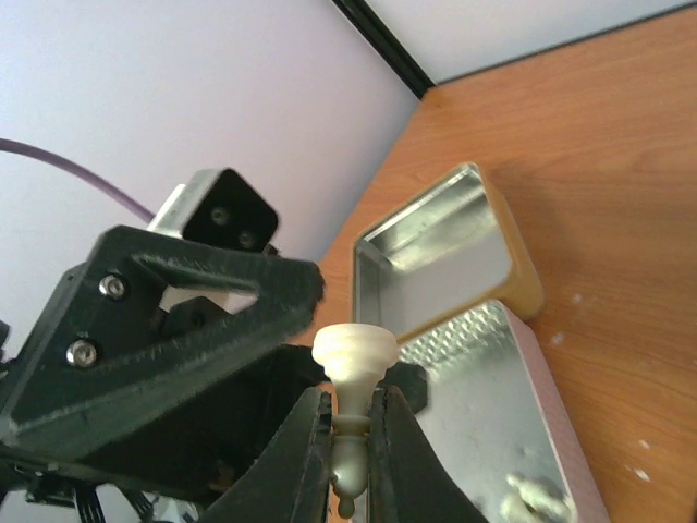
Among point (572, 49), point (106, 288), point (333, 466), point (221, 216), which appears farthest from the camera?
point (572, 49)

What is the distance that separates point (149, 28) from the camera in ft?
1.922

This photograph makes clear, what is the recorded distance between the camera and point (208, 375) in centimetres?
10.0

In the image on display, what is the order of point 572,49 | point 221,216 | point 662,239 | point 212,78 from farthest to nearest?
point 212,78
point 572,49
point 662,239
point 221,216

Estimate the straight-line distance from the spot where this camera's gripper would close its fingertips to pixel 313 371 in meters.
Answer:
0.084

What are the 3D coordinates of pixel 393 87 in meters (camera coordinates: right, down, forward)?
(0.086, -0.323, 0.800)

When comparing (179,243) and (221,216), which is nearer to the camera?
(179,243)

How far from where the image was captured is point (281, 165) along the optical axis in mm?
708

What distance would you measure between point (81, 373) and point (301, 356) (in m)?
0.095

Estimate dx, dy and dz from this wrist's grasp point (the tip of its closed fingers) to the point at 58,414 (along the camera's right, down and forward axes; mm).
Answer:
(-68, 3, 0)

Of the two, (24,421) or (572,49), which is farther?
(572,49)

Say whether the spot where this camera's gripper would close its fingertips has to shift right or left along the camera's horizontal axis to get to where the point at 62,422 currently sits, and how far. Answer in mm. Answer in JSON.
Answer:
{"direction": "left", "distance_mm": 67}

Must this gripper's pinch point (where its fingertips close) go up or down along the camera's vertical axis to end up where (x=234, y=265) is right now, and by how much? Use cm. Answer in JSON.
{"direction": "up", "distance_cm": 3.1}

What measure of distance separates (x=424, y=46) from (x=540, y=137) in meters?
0.353

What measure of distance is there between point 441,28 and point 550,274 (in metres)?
0.490

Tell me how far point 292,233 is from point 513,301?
1.489ft

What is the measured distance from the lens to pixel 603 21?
20.64 inches

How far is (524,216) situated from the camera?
1.443ft

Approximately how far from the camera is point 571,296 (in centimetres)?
35.4

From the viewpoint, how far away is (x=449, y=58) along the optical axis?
0.730m

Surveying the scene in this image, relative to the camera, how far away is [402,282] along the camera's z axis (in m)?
0.527

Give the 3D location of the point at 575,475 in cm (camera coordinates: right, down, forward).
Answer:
(13.6, 12.9, 25.2)

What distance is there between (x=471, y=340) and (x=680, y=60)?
335 mm

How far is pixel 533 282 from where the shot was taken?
35.9 cm

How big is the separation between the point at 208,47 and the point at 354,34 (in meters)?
0.261

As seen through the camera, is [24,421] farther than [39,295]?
No

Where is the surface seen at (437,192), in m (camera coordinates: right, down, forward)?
(0.102, -0.077, 0.491)
